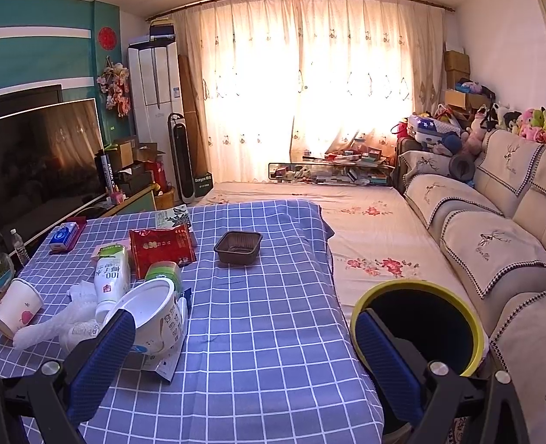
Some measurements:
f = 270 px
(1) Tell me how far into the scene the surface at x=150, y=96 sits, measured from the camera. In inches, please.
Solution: Approx. 90.3 inches.
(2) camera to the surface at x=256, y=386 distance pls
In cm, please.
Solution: Approx. 23.3 centimeters.
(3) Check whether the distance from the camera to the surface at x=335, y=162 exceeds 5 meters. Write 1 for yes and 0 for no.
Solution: 0
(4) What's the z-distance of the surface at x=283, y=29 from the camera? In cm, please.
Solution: Approx. 233.1 centimeters.
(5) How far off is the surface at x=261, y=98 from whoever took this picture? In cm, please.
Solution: Approx. 270.3 centimeters.
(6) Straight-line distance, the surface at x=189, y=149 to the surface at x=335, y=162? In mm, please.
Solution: Approx. 1519 millimeters.
